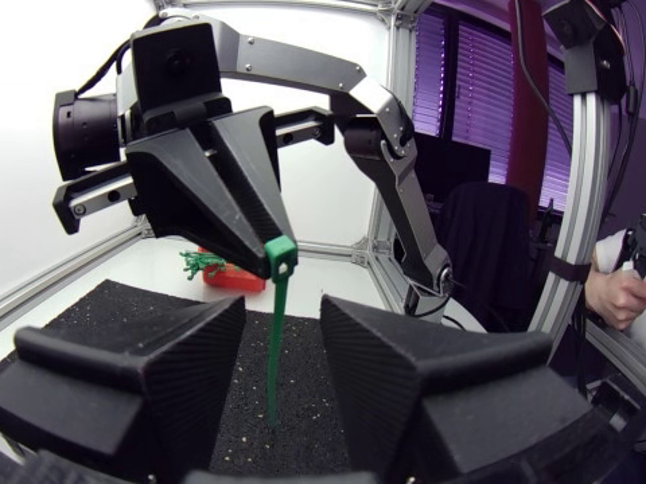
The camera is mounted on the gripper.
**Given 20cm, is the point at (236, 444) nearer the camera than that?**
Nope.

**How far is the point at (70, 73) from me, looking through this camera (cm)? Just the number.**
39.6

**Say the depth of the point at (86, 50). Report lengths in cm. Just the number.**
41.8

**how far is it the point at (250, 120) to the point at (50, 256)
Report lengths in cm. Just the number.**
63.2

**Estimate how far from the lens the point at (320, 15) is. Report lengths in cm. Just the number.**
71.3

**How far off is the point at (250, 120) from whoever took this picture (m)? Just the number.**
0.127

